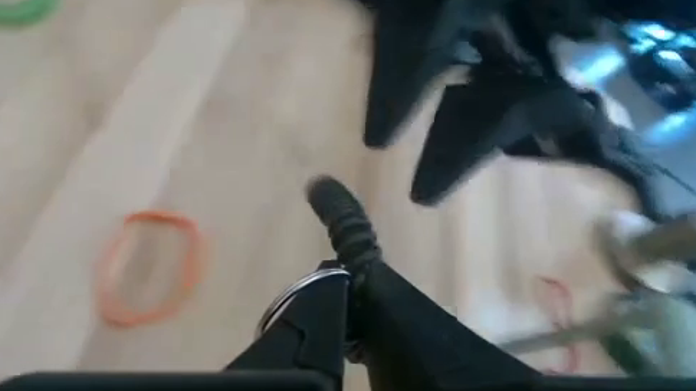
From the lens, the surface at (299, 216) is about 30.6 cm away.
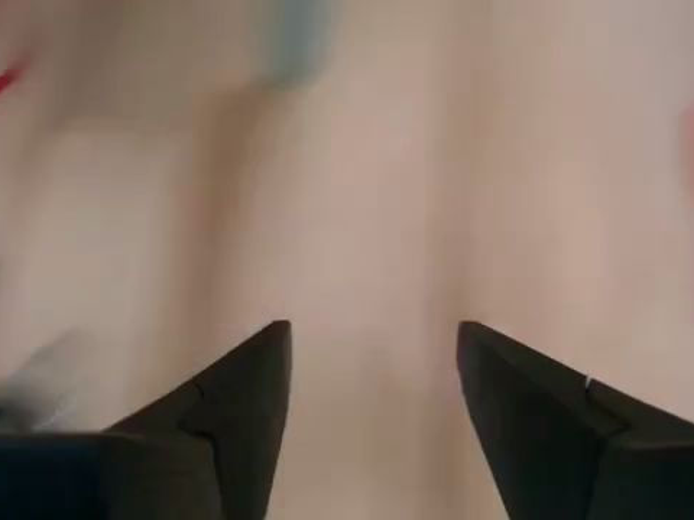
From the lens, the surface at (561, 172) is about 17.6 cm away.
